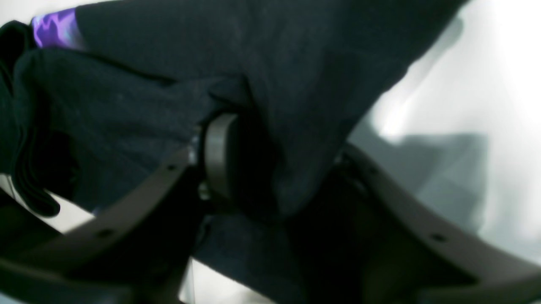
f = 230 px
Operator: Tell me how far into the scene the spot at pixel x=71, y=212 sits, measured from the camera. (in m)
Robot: Approx. 0.23 meters.
